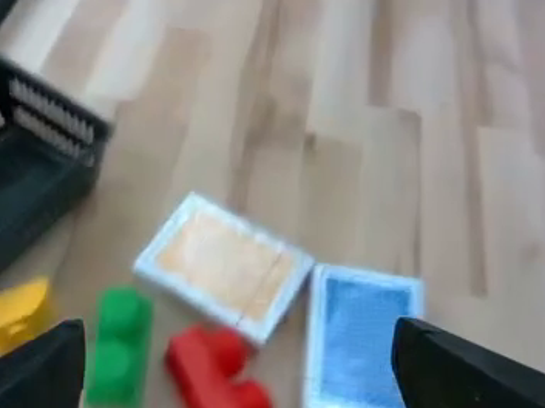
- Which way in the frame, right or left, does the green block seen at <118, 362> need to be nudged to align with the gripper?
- right
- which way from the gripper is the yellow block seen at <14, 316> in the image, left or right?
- left
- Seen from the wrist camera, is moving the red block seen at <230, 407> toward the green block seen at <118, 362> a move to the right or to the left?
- left
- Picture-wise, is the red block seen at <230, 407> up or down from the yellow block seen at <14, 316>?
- down
